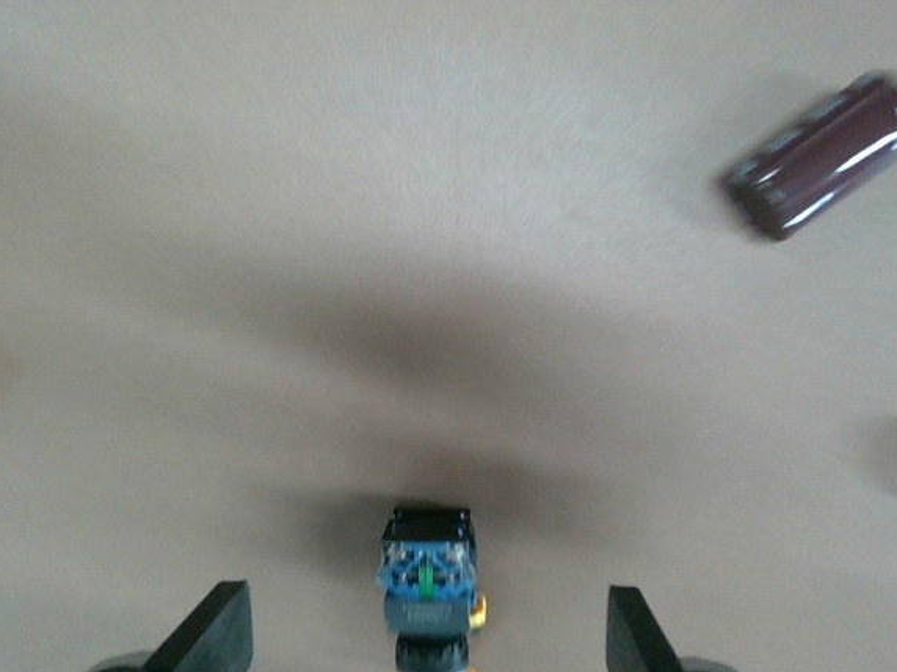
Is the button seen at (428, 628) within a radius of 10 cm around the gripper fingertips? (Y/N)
Y

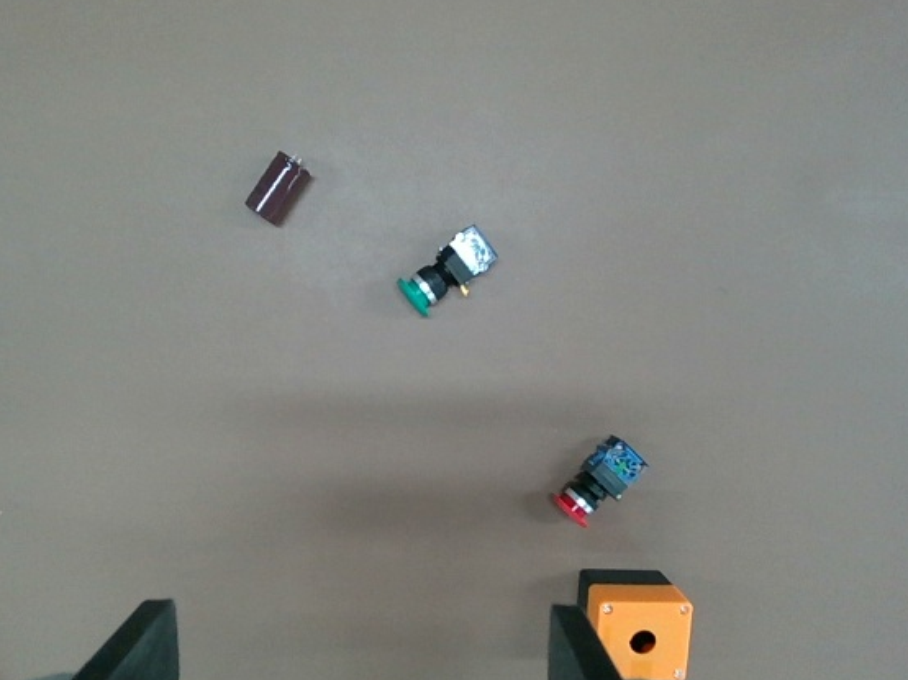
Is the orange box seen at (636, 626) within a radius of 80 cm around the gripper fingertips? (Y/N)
Y

